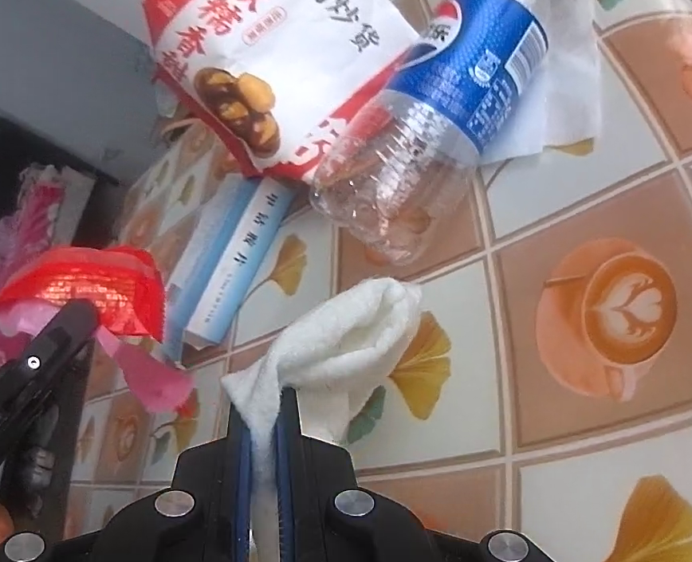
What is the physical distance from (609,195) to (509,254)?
5.2cm

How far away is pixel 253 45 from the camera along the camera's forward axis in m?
0.268

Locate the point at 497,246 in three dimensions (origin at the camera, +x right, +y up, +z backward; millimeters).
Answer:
(68, 15, -216)

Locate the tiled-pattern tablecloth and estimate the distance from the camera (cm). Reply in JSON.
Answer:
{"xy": [654, 210], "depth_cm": 16.5}

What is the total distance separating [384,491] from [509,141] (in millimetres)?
175

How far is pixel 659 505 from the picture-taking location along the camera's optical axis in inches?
4.77

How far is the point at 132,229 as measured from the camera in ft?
2.053

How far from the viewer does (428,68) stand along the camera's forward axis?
0.215m

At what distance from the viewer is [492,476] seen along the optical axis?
16.8cm

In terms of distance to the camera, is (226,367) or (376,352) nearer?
(376,352)

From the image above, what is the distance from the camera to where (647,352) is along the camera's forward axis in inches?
5.81

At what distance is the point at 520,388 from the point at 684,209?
9.5cm

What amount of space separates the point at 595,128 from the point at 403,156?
9.2 centimetres

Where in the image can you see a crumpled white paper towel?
(336, 338)

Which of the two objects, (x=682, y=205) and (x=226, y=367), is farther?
(x=226, y=367)

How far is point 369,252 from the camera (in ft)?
0.911

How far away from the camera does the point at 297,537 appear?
0.072 metres

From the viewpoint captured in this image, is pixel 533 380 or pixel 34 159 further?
pixel 34 159

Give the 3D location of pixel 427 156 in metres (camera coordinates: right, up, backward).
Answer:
(0.039, 0.057, -0.223)
